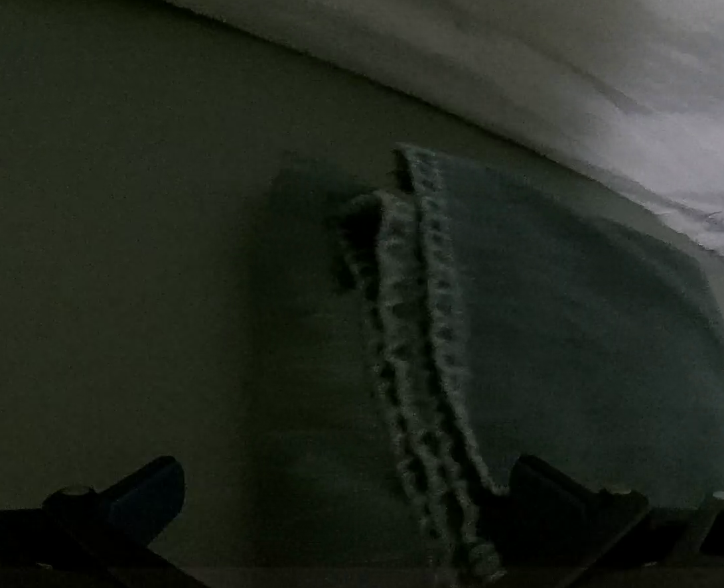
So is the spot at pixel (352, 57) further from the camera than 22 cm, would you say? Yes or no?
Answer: yes
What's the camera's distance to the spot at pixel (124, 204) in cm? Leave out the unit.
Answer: 23
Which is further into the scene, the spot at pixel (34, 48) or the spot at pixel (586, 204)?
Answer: spot at pixel (586, 204)
